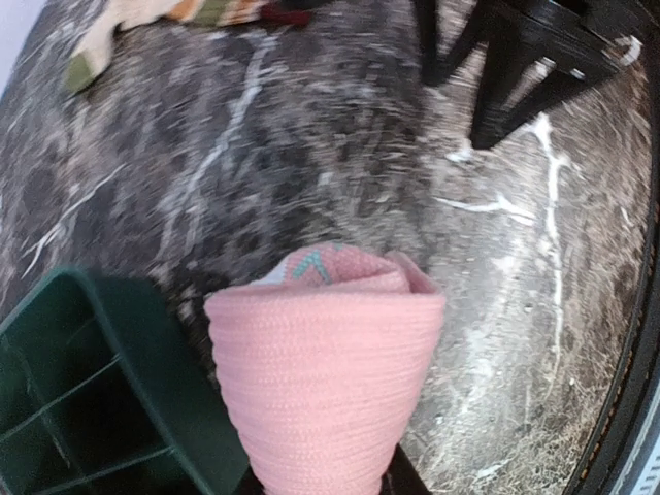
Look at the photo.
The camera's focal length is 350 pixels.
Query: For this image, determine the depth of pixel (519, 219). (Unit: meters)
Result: Approximately 0.214 m.
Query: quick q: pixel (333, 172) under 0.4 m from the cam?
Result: Yep.
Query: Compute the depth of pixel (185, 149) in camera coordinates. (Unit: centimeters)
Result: Approximately 24.8 cm.
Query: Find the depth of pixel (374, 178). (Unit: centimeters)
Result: Approximately 22.8 cm.
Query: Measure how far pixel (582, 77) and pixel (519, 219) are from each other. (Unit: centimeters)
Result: Approximately 11.8 cm.
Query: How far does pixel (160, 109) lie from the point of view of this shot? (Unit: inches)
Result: Approximately 10.0 in.
